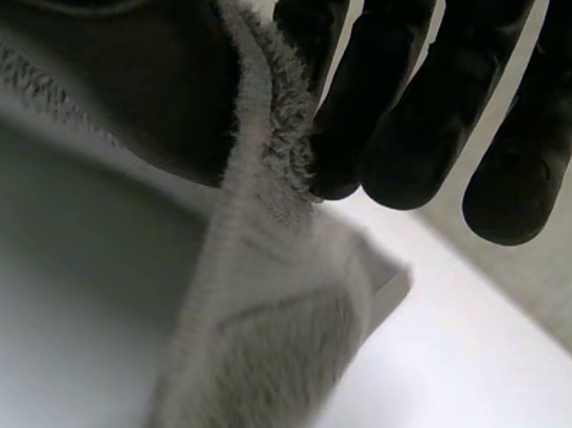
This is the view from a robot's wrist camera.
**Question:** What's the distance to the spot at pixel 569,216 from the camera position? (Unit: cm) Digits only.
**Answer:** 55.2

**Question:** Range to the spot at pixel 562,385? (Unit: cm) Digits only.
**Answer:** 48.8

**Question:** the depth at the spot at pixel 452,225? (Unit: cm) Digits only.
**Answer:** 62.2

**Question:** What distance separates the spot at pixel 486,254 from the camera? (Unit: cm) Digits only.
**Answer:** 60.3

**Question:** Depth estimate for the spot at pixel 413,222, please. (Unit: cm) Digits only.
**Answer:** 62.2

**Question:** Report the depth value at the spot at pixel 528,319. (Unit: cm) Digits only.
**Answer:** 57.0

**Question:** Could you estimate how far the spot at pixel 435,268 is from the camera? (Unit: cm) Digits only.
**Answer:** 55.9

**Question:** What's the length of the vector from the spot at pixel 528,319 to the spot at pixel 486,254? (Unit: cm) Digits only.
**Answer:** 8.2

